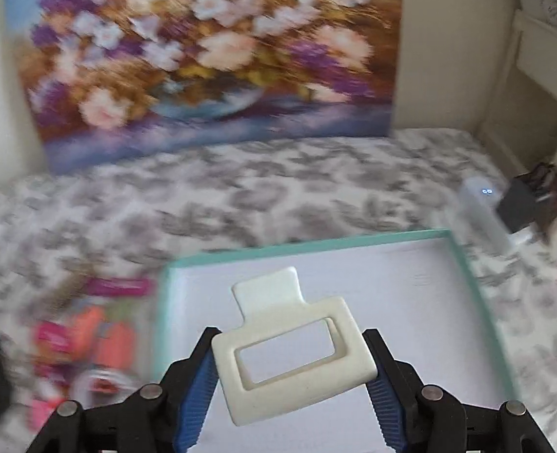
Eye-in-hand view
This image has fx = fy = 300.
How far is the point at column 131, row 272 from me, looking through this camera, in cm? Roughly 30.5 cm.
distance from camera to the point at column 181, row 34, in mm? Roughly 332 mm.
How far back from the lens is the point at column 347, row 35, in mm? Roughly 348 mm.
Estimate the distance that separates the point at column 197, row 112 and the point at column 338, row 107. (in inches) Roughly 8.2 in.
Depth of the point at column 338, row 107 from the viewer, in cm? Roughly 42.1 cm.
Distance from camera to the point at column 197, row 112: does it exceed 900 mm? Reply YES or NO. NO.
